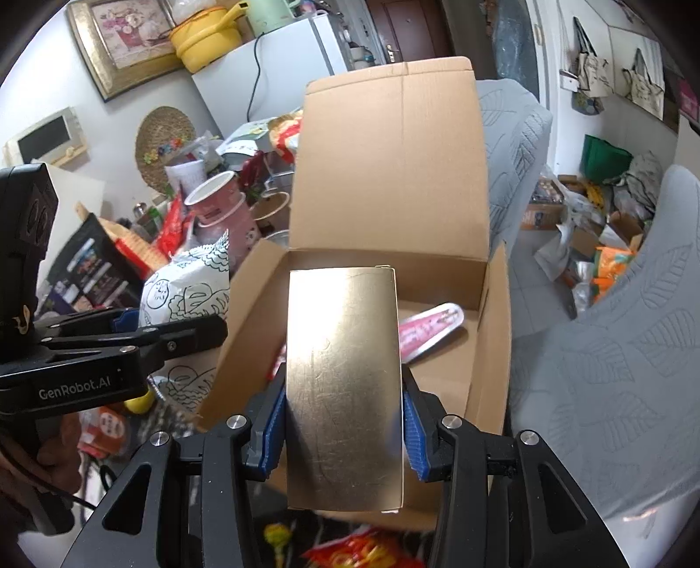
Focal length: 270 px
- From the camera's point of view, how much farther is the point at <185, 110> than the point at <264, 386>? A rough figure will do.
- The depth gap between the point at <264, 386> and the farther point at <185, 110> is 14 in.
- How much farther than the point at <391, 446> is the point at <243, 161> from the camera? A rough figure will do.
- The distance from the camera to the point at <243, 161> exceeds that to the point at <391, 446> by 17 in.
- What's the depth of the point at <338, 429> in this frame? A rough figure will do.
- From the lens, the point at <338, 429> is about 4 in away.
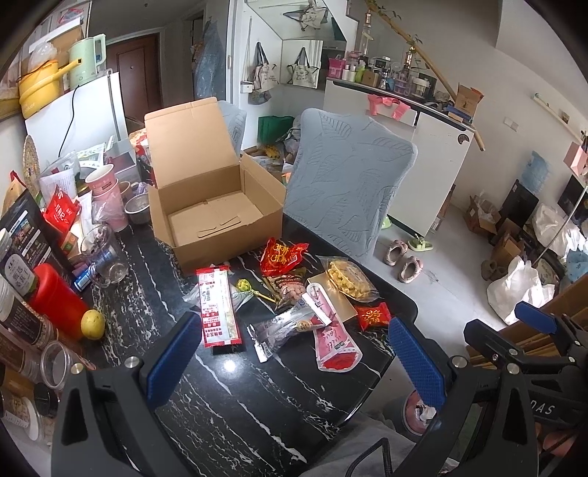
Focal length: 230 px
- From the camera's point of view, how much farther is the point at <465, 215> than the point at <197, 295>? A rough figure will do.
- The depth gap between the point at <197, 295> and the farther point at <465, 215> is 63 in.
- How much farther than the point at <346, 417> is the point at <436, 249> from the camera? A rough figure will do.
- The distance from the camera to the point at <436, 249> exceeds that to the point at <346, 417> by 52 in.
- What's the depth of the point at <422, 127> in this frame? A rough figure will do.
- From the lens, the point at <422, 127> is about 45 in away.
